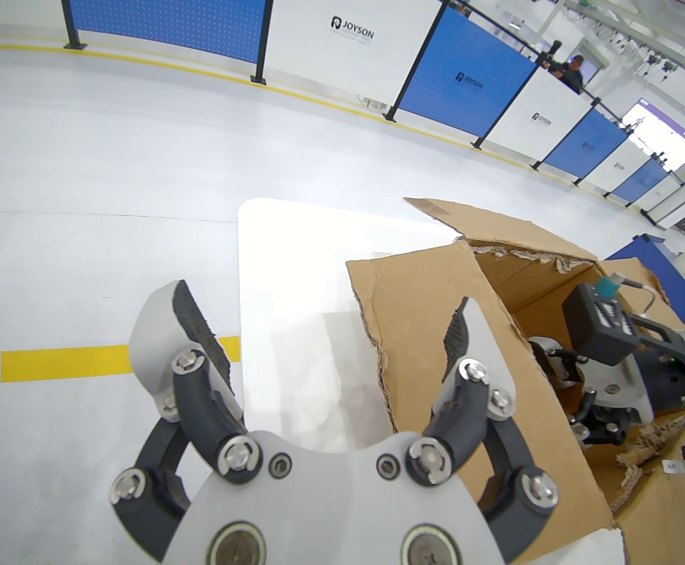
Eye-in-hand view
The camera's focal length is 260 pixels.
- how far is it the point at <561, 285> to the point at <478, 371>
Give it in centimeters. Just the number.
= 46.9
- How much distance separates the camera from the point at <316, 99> (centimeters)? Just the number.
= 245.7
- How much distance separates the camera from the point at <337, 366> (centimeters)? Just the number.
= 30.0
